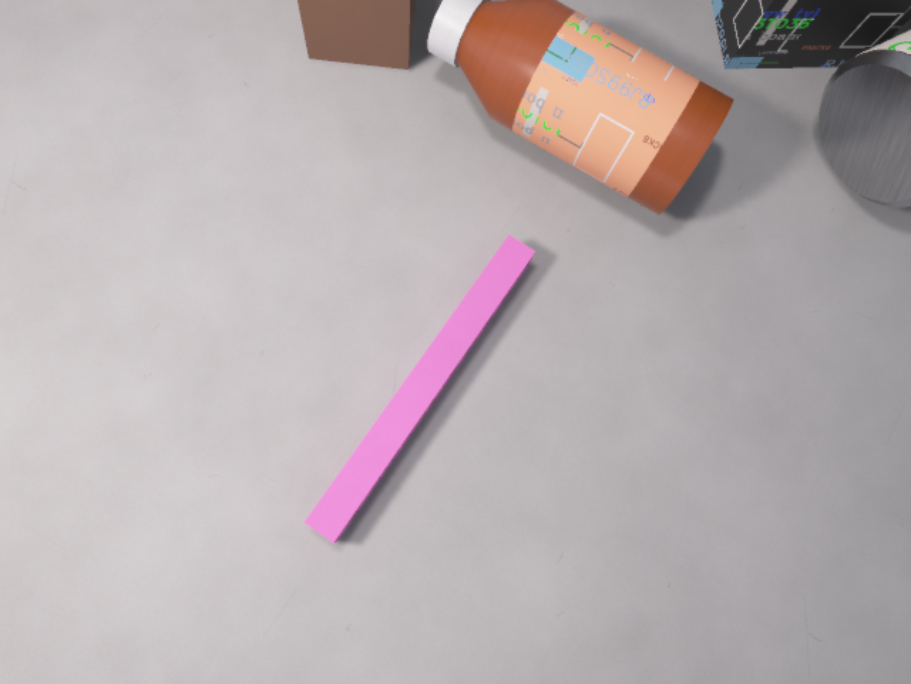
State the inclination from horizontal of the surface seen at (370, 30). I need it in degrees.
90
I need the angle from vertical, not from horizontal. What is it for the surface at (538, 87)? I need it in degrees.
42
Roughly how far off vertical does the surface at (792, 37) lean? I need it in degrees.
0
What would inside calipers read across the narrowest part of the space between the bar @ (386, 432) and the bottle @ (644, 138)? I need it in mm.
40
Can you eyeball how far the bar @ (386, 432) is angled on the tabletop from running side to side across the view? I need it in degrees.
56
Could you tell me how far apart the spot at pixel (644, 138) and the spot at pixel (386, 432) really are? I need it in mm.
146
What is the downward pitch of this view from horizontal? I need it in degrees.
75
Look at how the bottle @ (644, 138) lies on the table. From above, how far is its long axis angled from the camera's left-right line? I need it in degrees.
31
